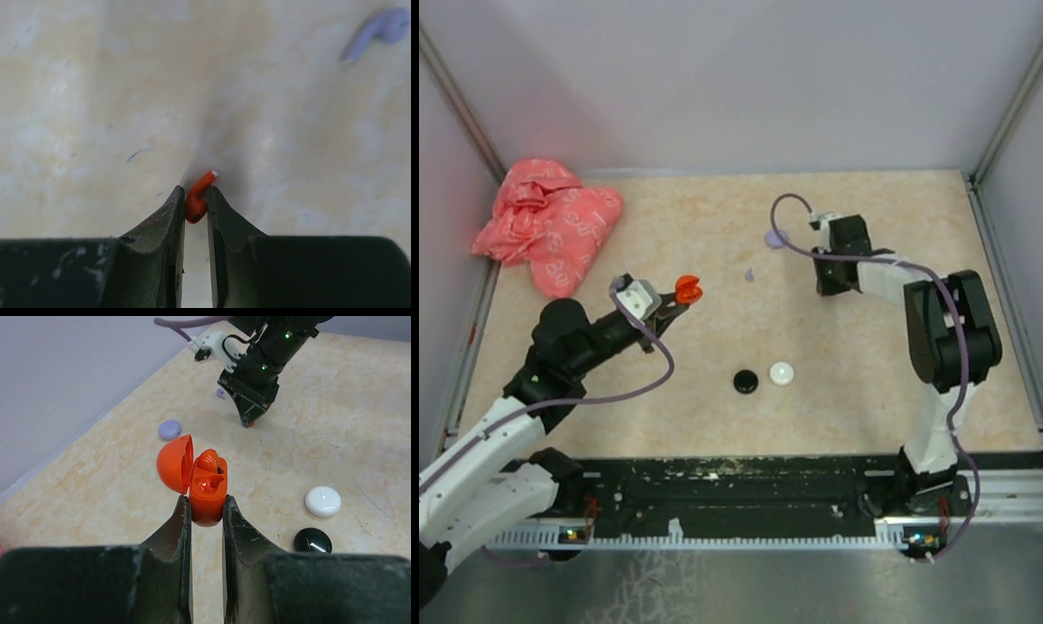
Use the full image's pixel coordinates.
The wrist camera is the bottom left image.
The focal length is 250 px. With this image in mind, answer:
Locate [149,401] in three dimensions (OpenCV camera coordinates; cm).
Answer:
(-15.1, -17.6, 63.7)

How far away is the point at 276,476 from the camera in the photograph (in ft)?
1.41

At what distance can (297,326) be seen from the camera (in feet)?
1.00

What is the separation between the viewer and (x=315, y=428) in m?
0.47

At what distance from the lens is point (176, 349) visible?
0.75 meters

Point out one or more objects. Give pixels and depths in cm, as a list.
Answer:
- lilac round case (170, 429): 52.8 cm
- orange-red charging case (206, 490): 13.1 cm
- black round case (312, 540): 33.4 cm

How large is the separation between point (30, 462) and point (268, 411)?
1.774 feet

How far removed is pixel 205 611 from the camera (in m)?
0.33

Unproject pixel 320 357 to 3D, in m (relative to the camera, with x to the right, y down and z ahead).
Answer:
(0.268, -0.270, 0.594)

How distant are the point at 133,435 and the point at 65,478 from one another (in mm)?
173

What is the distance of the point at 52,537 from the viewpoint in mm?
452

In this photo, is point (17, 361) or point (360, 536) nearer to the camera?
point (360, 536)

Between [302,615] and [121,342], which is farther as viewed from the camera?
[121,342]

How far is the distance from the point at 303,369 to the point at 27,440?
25.20 inches

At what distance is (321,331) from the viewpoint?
2.173 ft

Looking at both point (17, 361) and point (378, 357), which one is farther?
point (378, 357)

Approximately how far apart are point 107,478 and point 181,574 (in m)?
0.49

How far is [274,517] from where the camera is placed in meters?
0.39
